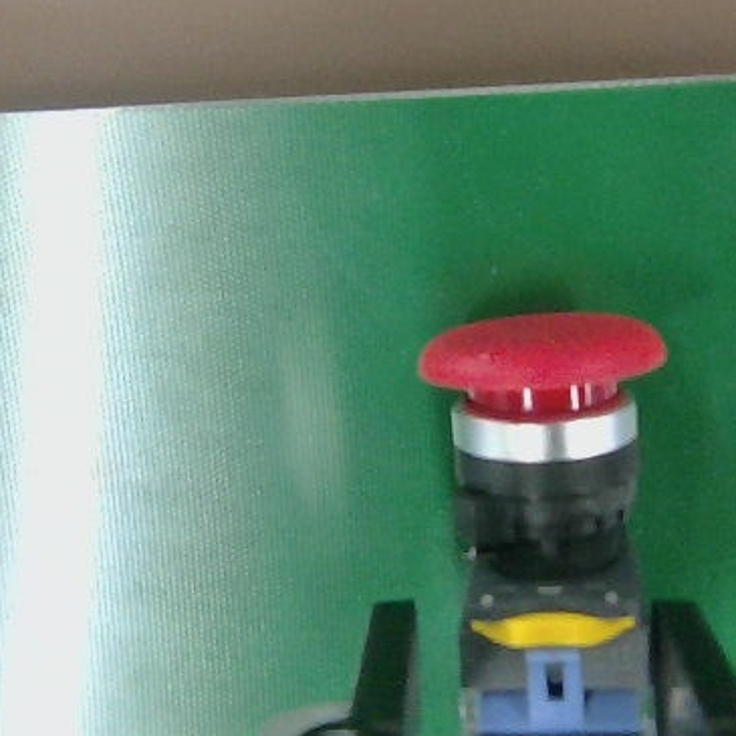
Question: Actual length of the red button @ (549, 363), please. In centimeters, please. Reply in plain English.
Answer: The longest measurement of the red button @ (549, 363) is around 4.0 centimeters.

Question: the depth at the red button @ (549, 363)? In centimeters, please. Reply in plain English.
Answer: The distance from the camera to the red button @ (549, 363) is 14.7 centimeters.

